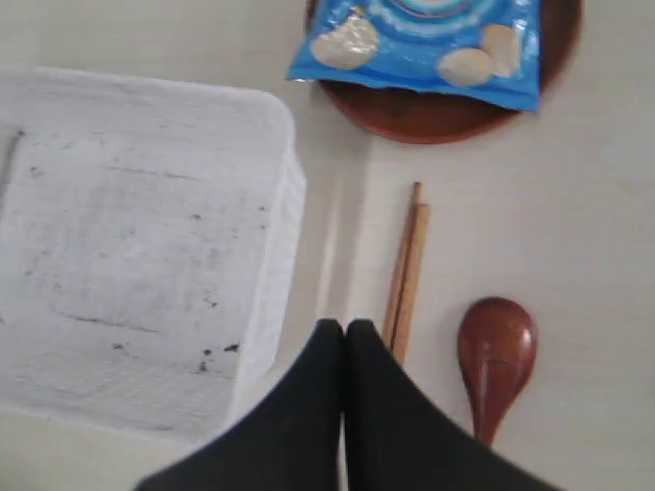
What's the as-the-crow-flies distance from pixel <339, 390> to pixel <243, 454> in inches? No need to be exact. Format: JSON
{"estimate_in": 1}
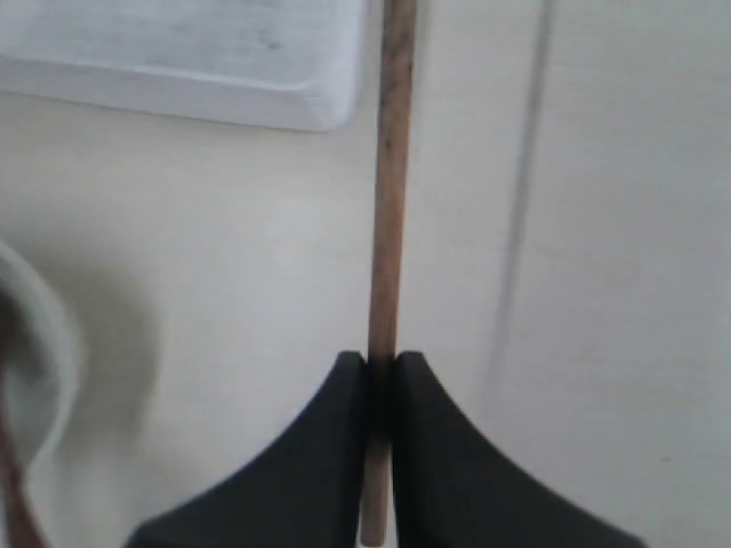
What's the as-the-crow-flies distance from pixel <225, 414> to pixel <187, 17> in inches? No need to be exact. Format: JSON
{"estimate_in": 8}
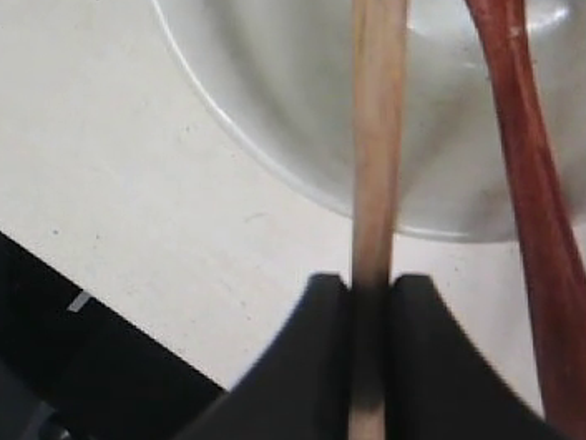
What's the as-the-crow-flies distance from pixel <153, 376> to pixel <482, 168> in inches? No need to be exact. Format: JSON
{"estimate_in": 13}
